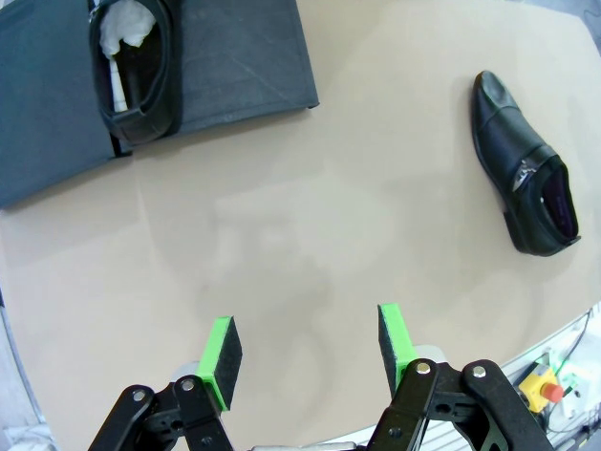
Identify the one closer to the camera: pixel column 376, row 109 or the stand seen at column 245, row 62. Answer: The stand seen at column 245, row 62.
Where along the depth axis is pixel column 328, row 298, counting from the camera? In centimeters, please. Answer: Around 40 centimeters.
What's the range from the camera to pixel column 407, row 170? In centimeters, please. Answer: Around 42 centimeters.
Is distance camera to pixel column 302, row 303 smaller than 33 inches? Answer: Yes.
